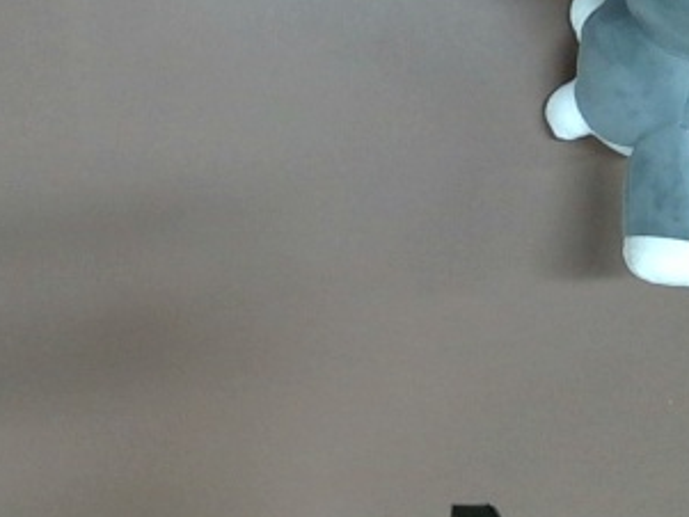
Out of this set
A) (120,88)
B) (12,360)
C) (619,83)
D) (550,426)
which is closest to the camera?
(619,83)

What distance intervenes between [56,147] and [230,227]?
138mm

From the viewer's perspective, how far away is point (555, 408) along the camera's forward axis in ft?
2.306

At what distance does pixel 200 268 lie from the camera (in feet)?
2.130

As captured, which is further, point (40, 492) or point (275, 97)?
point (40, 492)

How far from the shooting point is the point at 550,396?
0.700 metres

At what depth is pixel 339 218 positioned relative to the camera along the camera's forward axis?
65.1 centimetres

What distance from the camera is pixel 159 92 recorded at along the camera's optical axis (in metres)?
0.615

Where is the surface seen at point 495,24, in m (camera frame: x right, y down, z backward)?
(0.105, -0.166, -0.628)

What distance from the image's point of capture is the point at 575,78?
61.5 centimetres

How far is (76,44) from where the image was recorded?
601 mm

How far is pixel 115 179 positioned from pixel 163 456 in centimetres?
21.8

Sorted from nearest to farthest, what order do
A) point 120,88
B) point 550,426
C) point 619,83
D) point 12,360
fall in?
point 619,83
point 120,88
point 12,360
point 550,426

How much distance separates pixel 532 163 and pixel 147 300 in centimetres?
29.8

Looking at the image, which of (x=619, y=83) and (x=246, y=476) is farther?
(x=246, y=476)

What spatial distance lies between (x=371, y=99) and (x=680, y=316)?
285 mm

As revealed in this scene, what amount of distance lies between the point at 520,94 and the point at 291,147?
0.549 feet

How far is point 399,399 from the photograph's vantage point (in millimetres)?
689

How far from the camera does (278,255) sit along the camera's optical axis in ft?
2.141

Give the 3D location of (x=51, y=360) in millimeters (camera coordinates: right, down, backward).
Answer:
(-221, 77, -655)

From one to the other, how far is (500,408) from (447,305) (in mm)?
92

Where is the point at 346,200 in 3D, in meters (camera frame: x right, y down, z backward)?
(0.000, -0.043, -0.648)
